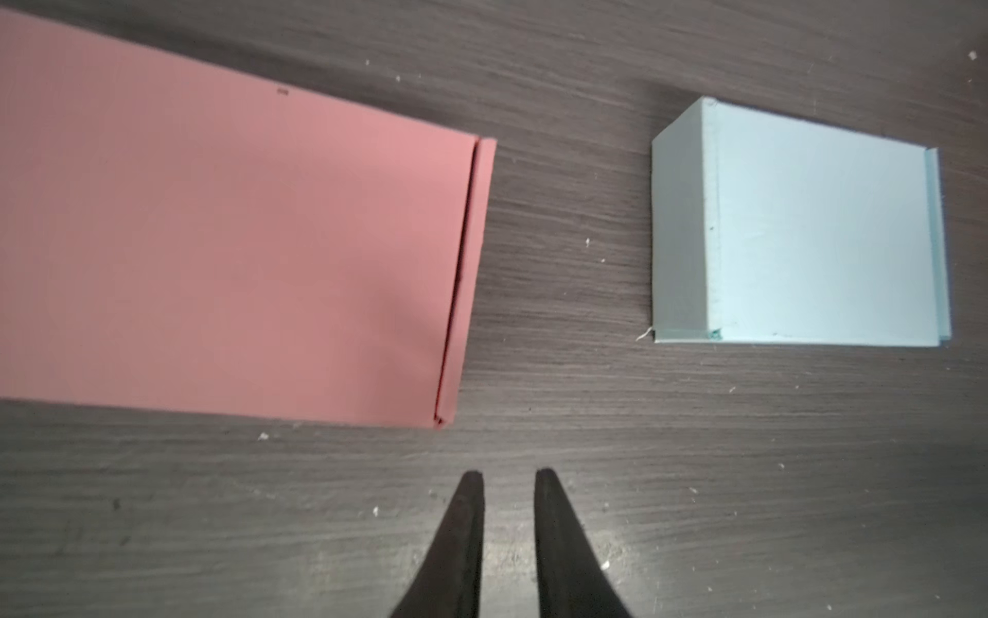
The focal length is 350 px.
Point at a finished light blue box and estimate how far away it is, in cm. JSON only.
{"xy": [797, 211], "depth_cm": 16.5}
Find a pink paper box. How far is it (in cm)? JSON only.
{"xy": [242, 228], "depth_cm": 11.2}
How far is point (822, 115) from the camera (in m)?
0.231
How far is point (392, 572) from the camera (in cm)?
15.2
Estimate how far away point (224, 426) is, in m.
0.142
